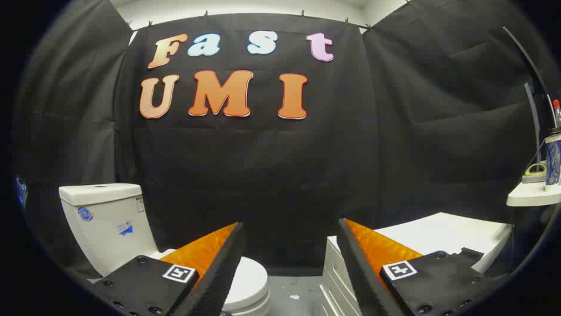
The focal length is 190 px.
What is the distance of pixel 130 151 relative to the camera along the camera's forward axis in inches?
44.99

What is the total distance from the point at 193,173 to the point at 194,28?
1.33 metres

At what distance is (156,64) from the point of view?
1120mm

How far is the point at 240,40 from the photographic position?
1165mm

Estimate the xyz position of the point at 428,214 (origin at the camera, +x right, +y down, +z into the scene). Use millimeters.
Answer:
(872, 411, 864)

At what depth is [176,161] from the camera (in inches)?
45.22

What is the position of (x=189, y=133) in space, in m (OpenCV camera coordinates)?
(-0.586, -0.171, 1.148)

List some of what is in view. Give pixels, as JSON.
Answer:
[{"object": "white cabinet", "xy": [429, 241]}, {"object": "small white shelf", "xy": [535, 195]}]

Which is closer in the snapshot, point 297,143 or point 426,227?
point 426,227

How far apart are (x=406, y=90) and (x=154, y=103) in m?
1.72

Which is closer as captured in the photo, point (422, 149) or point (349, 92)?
point (422, 149)

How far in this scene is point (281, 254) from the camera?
119.4 cm

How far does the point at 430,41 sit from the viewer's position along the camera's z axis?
674 millimetres

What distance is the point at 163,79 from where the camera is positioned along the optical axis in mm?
1126

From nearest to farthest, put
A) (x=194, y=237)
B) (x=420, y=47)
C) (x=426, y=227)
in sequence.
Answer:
(x=426, y=227)
(x=420, y=47)
(x=194, y=237)

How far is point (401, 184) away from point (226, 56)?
1564mm

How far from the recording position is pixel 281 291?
0.87 metres

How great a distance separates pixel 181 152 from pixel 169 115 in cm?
30.6
